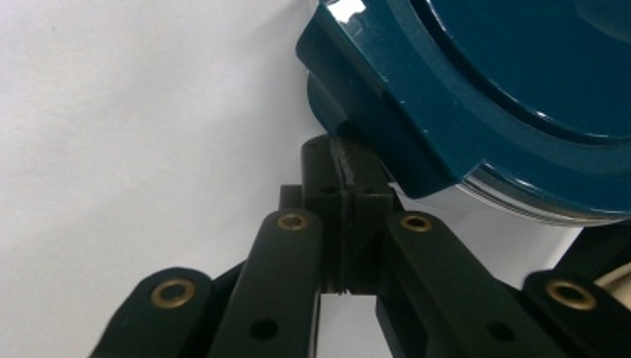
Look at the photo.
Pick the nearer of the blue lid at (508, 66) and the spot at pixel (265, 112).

The blue lid at (508, 66)

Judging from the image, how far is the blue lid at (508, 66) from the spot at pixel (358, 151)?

4.4 centimetres

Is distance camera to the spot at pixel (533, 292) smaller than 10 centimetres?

Yes

